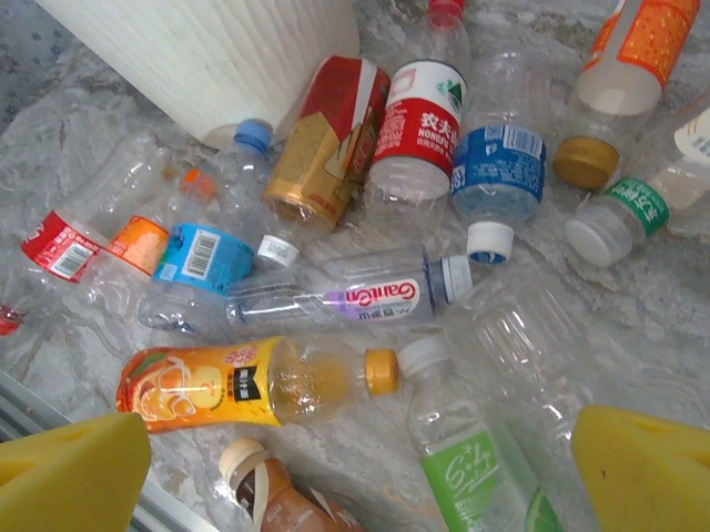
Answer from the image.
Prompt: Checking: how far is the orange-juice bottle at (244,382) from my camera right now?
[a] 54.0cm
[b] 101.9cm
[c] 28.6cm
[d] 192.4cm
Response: [c] 28.6cm

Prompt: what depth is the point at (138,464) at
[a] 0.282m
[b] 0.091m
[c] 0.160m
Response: [b] 0.091m

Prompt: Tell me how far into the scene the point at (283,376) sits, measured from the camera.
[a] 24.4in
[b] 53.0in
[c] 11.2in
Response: [c] 11.2in

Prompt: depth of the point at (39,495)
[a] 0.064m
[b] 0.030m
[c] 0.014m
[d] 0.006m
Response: [a] 0.064m

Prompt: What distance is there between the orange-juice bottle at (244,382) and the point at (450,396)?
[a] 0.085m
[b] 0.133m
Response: [b] 0.133m

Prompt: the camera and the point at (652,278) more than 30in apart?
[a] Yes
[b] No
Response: [b] No

